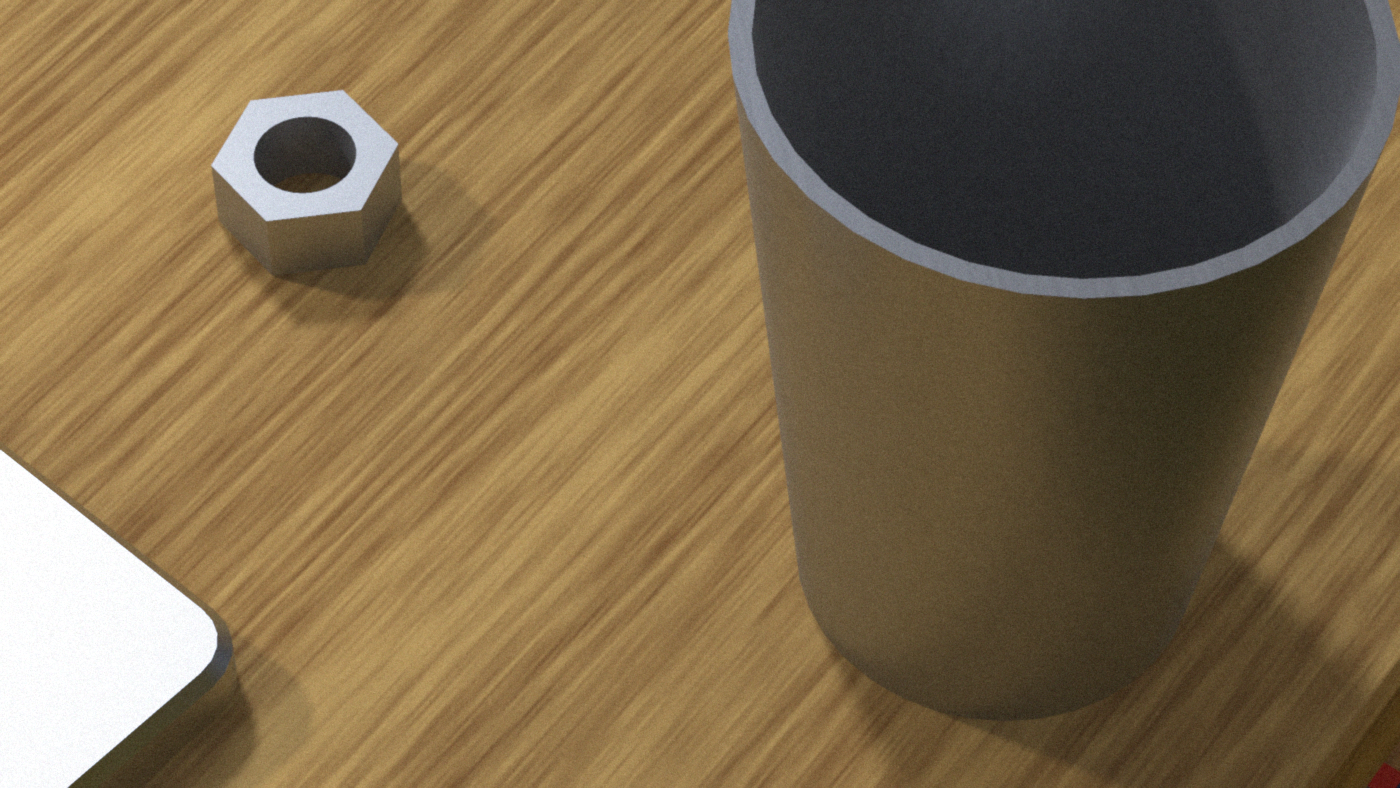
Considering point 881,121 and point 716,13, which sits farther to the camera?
point 716,13

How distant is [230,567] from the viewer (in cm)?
55.1

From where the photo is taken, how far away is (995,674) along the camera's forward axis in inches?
20.64

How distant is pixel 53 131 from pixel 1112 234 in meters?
0.179

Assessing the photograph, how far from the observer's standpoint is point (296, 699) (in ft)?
1.761

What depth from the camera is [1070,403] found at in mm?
461

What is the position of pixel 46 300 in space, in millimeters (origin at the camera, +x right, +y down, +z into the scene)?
(-103, -15, 582)

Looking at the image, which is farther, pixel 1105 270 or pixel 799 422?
pixel 1105 270

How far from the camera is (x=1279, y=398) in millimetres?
574

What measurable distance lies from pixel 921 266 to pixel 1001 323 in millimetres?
13

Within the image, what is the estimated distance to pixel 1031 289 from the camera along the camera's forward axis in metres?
0.441

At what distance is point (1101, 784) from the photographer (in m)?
0.530

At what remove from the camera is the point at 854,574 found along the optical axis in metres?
0.518

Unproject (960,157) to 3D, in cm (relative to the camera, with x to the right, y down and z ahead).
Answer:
(3.7, -3.4, 53.1)

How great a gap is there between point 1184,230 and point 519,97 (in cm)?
13.1

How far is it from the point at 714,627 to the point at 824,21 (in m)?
0.099

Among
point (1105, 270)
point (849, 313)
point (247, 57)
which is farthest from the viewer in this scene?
point (247, 57)
